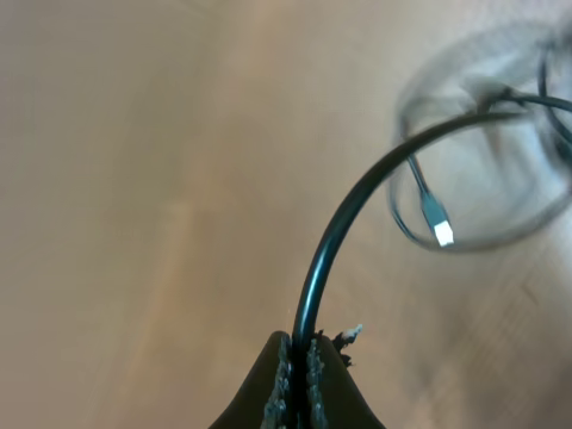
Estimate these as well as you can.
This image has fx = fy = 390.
(1) Find the distance between pixel column 69, row 247 and the camera.
Solution: 45.2 cm
(2) What is the distance between the camera and pixel column 316, row 30?
Solution: 40.7 cm
(3) Is pixel column 29, row 381 more than 100 cm from where the picture was taken? (Y/N)
Solution: N
(4) farther from camera: pixel column 368, row 57 than pixel column 165, row 263? (Y/N)
Solution: N
(5) i need the depth for pixel column 191, row 117
Solution: 48.2 cm
(6) Distance of pixel column 296, row 144 from the lens?
Solution: 42.2 cm
